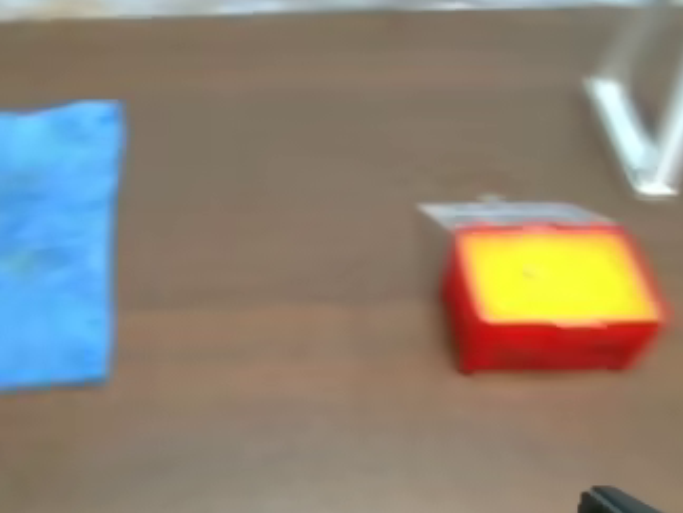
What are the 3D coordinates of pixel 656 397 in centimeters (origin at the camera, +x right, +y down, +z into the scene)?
(20.8, 9.6, 49.1)

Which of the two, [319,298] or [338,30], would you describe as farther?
[338,30]

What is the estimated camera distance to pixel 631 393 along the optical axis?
1.606ft

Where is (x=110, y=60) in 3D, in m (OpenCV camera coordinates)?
(-0.242, -0.205, 0.694)

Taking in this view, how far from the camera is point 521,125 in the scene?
682 millimetres

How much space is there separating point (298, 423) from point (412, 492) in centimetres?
8.2

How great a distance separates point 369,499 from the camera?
1.360 ft

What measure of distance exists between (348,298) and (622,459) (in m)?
0.206

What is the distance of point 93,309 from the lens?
0.480 meters

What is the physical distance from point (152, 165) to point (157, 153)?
0.057 feet

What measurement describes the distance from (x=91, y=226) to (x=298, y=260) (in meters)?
0.169

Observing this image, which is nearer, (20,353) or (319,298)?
(20,353)

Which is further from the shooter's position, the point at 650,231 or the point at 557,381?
the point at 650,231

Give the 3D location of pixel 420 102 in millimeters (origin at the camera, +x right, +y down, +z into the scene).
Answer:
(74, -150, 692)

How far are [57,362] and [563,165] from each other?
1.523 feet

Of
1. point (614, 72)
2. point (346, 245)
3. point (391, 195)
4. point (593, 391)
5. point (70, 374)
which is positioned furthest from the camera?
point (614, 72)

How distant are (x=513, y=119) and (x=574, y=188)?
10.1 centimetres

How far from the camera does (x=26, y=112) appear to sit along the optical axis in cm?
62.5

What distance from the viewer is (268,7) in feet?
2.556

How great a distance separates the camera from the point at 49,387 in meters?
0.435

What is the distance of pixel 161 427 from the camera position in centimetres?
42.7

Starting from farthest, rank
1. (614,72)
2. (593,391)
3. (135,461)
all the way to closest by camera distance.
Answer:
(614,72)
(593,391)
(135,461)

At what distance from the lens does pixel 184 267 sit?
1.705 feet
